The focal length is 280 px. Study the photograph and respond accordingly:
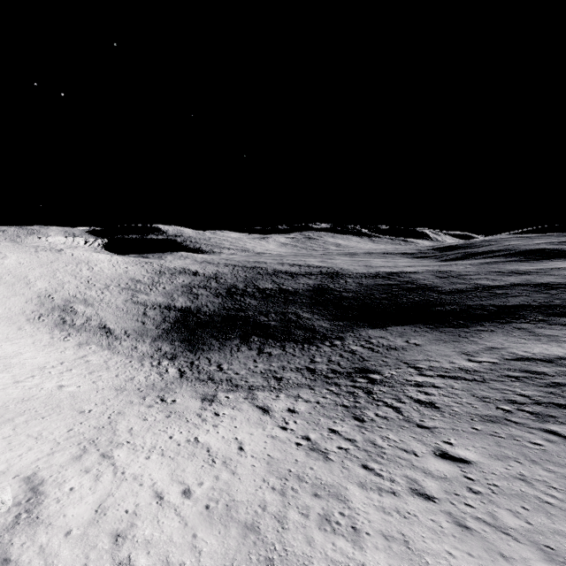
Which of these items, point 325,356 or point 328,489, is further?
point 325,356

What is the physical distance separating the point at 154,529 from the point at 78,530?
235cm

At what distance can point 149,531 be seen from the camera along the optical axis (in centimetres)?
891

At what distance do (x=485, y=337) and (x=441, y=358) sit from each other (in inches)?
302

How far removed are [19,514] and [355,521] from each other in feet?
36.8

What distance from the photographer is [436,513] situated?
365 inches

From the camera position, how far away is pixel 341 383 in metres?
24.3

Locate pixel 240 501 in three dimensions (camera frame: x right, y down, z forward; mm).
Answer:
(-1576, 8043, 10398)

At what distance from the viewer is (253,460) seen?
13539 millimetres

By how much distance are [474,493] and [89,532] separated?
12.9 meters

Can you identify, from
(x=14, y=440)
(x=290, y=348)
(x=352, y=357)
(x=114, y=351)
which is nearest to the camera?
(x=14, y=440)

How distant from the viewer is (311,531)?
8805mm

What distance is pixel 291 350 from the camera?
36719mm

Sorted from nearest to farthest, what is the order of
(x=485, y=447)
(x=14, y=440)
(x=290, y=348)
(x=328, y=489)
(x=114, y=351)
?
(x=328, y=489)
(x=485, y=447)
(x=14, y=440)
(x=290, y=348)
(x=114, y=351)

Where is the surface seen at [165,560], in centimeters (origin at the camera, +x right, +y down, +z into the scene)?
(-323, 765, 781)

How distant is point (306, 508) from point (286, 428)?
7.23 m

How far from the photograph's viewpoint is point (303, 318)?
49562 mm

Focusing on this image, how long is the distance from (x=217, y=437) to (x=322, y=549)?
968 cm

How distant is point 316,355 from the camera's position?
3381 cm

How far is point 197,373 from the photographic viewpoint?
32.5 meters

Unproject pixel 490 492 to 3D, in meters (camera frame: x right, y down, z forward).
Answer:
(7.36, 7.43, 10.05)

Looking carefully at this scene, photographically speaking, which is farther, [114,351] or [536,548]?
[114,351]

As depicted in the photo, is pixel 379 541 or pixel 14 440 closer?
pixel 379 541
